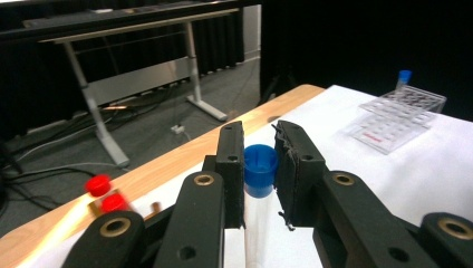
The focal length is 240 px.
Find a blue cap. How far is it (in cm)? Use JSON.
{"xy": [260, 153], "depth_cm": 9.8}
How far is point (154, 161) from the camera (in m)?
0.490
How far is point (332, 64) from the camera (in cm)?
125.6
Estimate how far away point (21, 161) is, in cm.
150.0
